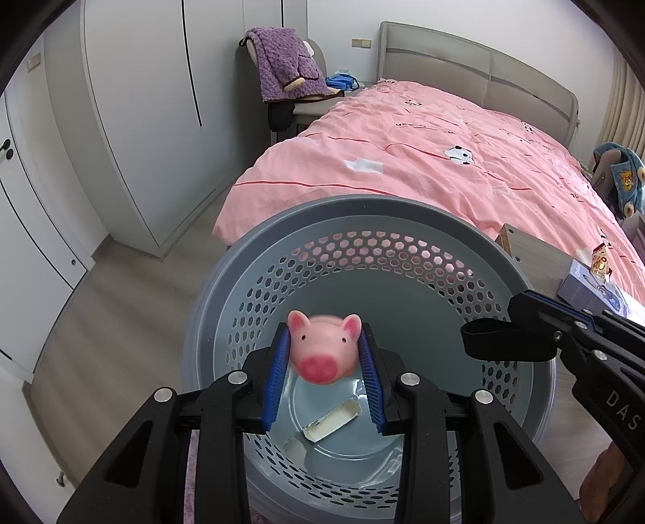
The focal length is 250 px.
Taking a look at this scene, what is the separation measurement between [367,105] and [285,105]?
501mm

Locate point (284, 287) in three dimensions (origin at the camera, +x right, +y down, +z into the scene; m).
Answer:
(-0.038, 0.013, 0.238)

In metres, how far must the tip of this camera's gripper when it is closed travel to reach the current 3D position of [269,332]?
0.12

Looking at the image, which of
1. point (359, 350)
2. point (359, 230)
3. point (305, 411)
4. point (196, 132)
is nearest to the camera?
point (359, 350)

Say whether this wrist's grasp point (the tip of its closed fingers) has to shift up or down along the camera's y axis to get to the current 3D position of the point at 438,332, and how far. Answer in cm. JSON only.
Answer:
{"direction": "down", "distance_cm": 3.2}

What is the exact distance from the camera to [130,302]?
880 millimetres

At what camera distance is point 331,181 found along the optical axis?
41.9 cm

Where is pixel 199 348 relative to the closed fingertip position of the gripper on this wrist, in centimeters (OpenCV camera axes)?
(-7.1, 0.7, -0.5)

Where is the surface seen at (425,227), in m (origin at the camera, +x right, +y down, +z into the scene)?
(0.096, -0.045, 0.217)

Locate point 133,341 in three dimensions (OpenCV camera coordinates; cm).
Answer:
(-78.6, 27.3, 77.3)

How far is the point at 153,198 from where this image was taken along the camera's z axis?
2.869 feet

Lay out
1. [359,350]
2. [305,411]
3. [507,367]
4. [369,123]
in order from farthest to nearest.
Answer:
[369,123] > [305,411] > [507,367] > [359,350]

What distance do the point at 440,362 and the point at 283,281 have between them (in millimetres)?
208

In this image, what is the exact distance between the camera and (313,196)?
409 millimetres

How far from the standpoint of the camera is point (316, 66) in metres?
1.07

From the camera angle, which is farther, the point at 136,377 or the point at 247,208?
the point at 136,377

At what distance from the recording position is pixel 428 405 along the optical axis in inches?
2.44

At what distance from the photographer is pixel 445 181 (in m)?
0.41

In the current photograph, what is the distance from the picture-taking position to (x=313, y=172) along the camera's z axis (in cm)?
44.7

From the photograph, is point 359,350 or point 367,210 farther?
point 367,210

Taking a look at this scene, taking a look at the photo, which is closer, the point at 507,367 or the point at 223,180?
the point at 507,367

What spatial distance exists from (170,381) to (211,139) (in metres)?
1.17

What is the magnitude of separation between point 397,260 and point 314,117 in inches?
45.43

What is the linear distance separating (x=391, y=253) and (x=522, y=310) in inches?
6.33

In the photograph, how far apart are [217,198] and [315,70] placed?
37.39 inches

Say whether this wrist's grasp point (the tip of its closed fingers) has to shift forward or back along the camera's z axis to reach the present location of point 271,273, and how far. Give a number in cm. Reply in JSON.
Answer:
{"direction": "forward", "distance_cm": 8.1}

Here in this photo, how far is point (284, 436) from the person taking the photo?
0.893 feet
